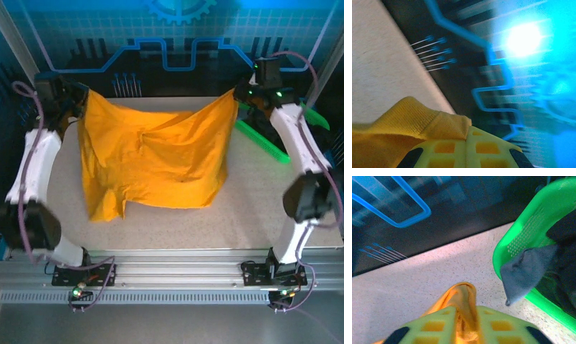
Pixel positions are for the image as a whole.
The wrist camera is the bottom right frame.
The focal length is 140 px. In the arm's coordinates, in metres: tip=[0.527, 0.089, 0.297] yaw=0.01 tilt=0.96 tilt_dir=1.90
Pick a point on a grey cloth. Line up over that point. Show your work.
Grey cloth: at (527, 270)
Where the gripper would land: (466, 312)
Offset right in the picture: about 0.047 m
Offset up in the picture: about 0.092 m
Picture right, in the arm's axes = (cos(yaw), sin(yaw)) = (cos(0.01), sin(0.01)) = (1.000, 0.010)
Picture up, in the arm's axes = (-sin(yaw), cos(yaw)) = (-0.010, 1.000)
Move = offset right * picture right + offset up * picture up = 0.047 * (1.000, 0.010) + 0.092 * (-0.010, 1.000) = (0.046, 0.092) m
Target = tip + move = (0.527, 0.089) + (0.046, 0.092) = (0.573, 0.181) m
Length of the move = sqrt(0.046^2 + 0.092^2) = 0.103 m
Lined up to begin with (within 0.02 m)? 0.103 >= 0.02, so no
